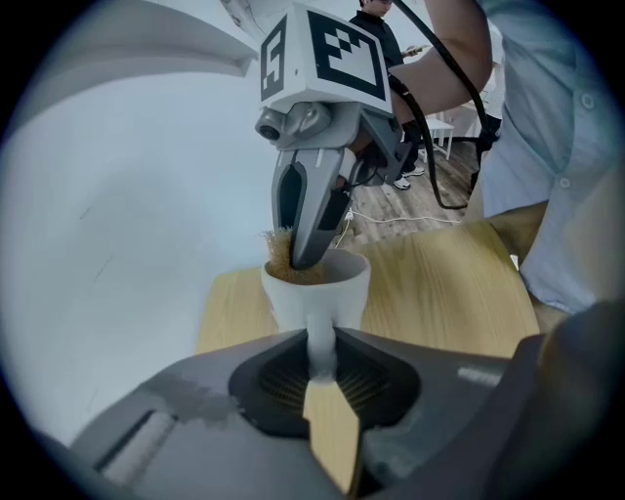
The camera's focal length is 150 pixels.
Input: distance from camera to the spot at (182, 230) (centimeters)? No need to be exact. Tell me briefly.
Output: Looks like 29 cm.
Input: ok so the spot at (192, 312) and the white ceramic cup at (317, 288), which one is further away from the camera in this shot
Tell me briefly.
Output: Probably the spot at (192, 312).
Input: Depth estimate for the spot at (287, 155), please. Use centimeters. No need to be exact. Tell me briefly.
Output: It's roughly 12 cm from the lens.
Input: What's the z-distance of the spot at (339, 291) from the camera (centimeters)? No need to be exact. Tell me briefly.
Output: Looks like 11 cm.
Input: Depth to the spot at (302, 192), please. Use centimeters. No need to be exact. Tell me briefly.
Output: About 11 cm from the camera.
